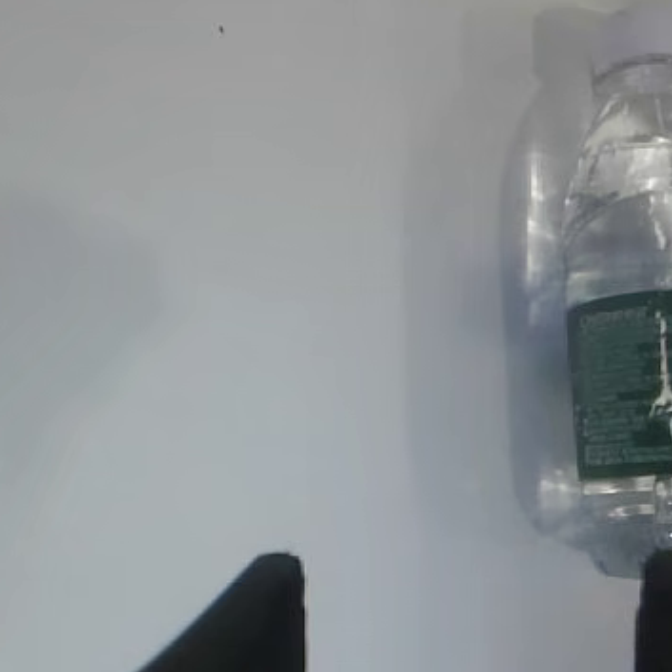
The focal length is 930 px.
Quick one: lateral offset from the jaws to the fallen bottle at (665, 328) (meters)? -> For the fallen bottle at (665, 328): 0.057 meters right.
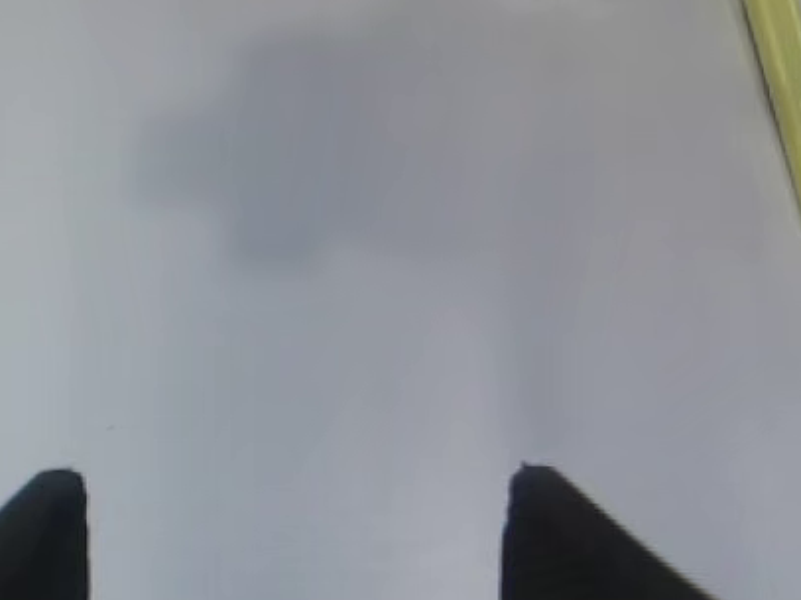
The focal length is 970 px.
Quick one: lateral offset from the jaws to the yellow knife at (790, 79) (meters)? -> For the yellow knife at (790, 79): 0.148 meters right.
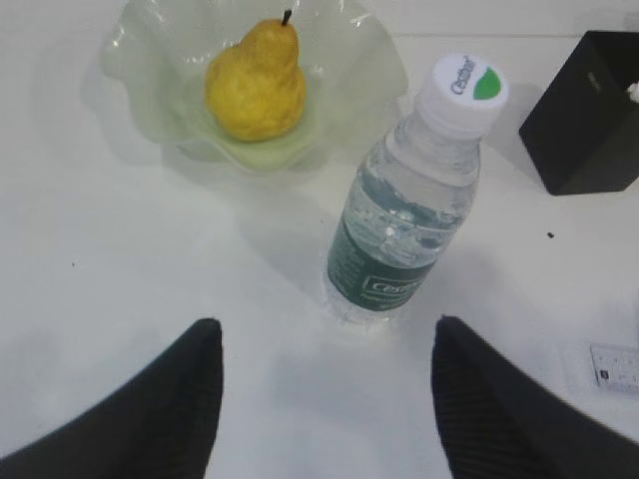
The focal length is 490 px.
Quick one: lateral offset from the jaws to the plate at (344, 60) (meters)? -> For the plate at (344, 60): 0.017 meters right.
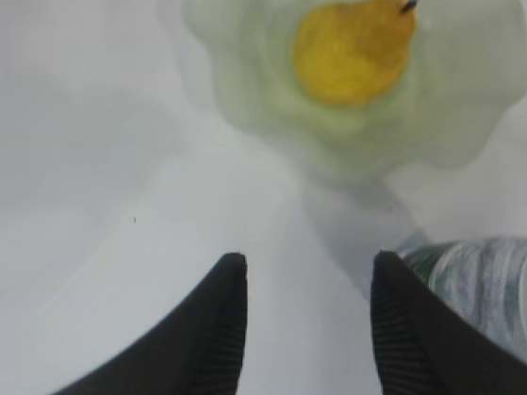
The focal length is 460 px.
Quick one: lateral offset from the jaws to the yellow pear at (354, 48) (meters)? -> For the yellow pear at (354, 48): 0.027 meters right.
